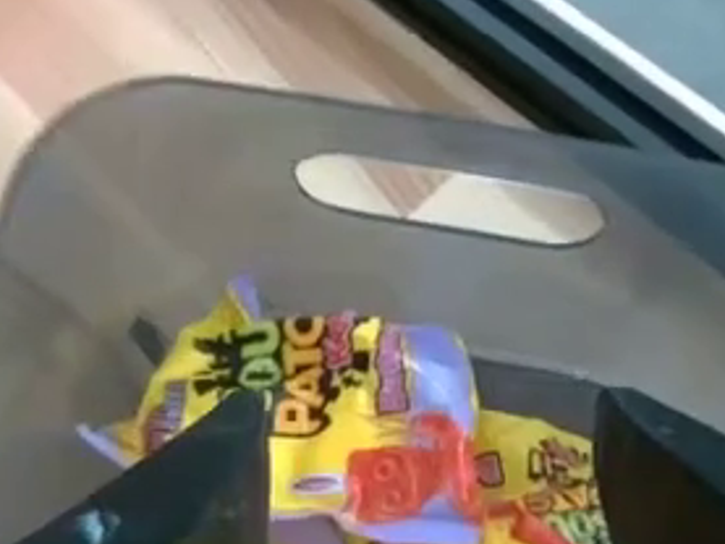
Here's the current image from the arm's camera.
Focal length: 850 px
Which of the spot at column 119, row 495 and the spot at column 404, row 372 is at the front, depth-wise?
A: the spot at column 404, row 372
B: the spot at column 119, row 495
B
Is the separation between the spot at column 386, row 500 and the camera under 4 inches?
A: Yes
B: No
B
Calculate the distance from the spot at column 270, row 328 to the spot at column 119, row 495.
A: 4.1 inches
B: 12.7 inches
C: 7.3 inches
A
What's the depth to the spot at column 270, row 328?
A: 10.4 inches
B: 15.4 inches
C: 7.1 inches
C
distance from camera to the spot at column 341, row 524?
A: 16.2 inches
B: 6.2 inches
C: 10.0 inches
B
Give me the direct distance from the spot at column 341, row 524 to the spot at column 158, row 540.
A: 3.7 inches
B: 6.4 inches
A
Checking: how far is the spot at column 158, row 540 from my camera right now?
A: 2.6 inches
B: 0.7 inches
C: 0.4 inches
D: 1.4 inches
A
